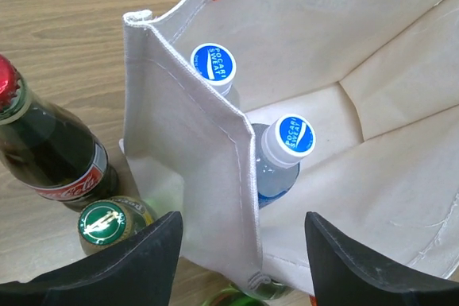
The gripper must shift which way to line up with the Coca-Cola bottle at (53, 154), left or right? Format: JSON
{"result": "left"}
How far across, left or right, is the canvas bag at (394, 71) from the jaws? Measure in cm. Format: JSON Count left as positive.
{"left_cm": -16.6}
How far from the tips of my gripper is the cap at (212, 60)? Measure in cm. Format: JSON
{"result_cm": 10.6}
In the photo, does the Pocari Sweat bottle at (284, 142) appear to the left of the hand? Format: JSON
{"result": false}
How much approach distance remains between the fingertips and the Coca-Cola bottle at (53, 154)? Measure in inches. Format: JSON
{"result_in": 1.8}
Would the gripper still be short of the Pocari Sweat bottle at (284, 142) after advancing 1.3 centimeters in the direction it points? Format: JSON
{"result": true}
